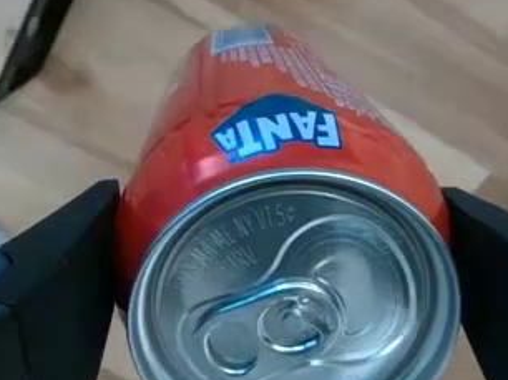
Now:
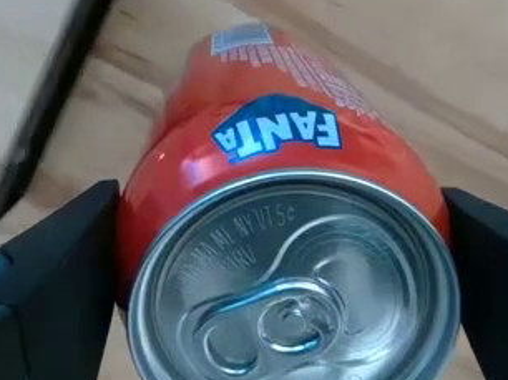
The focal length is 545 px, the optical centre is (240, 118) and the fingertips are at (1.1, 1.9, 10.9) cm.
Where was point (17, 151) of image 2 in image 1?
[28, 19]
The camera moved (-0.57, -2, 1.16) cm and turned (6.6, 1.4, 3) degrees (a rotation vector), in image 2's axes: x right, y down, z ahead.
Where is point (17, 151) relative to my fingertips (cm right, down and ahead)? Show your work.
Match in image 1: (28, 19)
Lens distortion: small
With the camera's turn undone = (28, 19) rotated by (-6.6, -1.4, -3) degrees = (12, 94)
Disparity in y = 94 - 151 = -57 px
Pixels from centre = 94 - 118 = -24 px
Depth = (focal length · move down - pixels from centre · move ahead) / disparity = (545 · (-2) - (-24) · 1.16) / (-57) = (-1090 - (-27.84)) / (-57) = -1062.16 / (-57) = 18.6 cm
Right of the camera = (x - centre x) · depth / focal length = (17 - 240) · 18.6 / 545 = -7.6 cm
Down from the camera = (y - centre y) · depth / focal length = (151 - 118) · 18.6 / 545 = 1.1 cm
From the fingertips = (right, down, depth) - fingertips = (-7.6, 1.1, 18.6) - (1.1, 1.9, 10.9) = (-8.7, -0.8, 7.7) cm
Is that point where the fingertips would close? no
